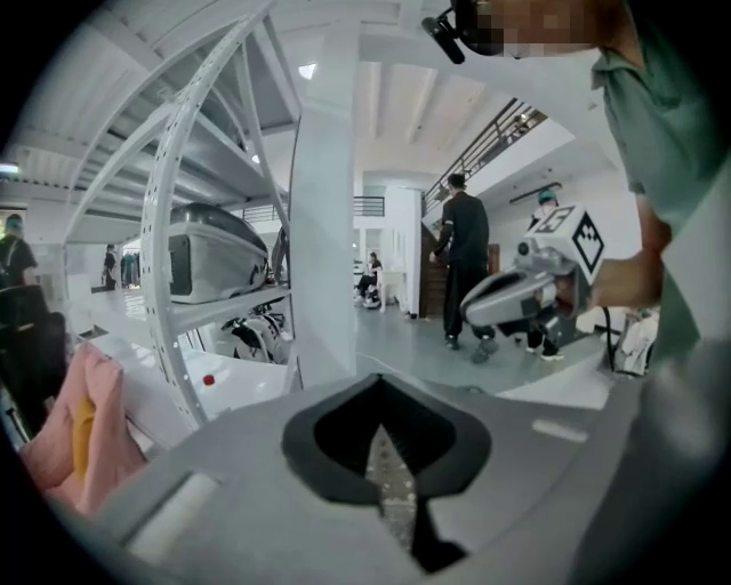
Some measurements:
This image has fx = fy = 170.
Tell me how far it is between pixel (326,318) and pixel (386,314).
(A) 1.402 meters (B) 5.932 meters (C) 2.884 meters
Answer:
C
Is pixel (386,314) at less than 1 meter from the camera?
(A) Yes (B) No
Answer:
B
how far away is pixel (343,206) from the camera in this shot
(A) 0.337 meters (B) 0.595 meters
Answer:
B
